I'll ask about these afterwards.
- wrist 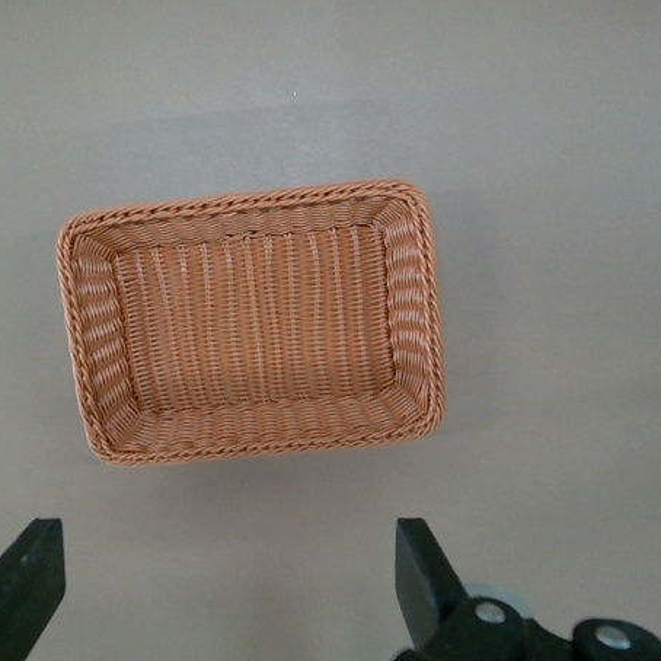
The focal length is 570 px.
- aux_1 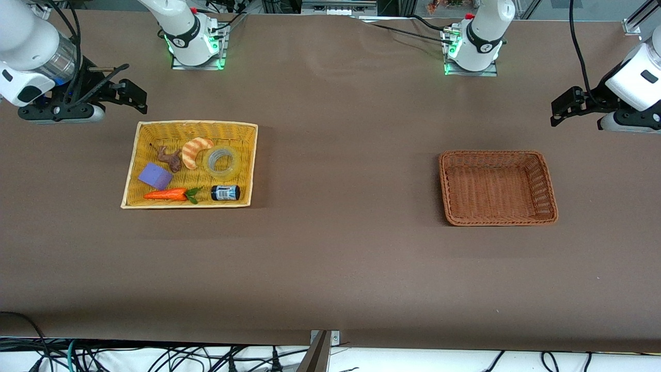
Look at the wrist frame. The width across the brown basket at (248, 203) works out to 33.4 cm.
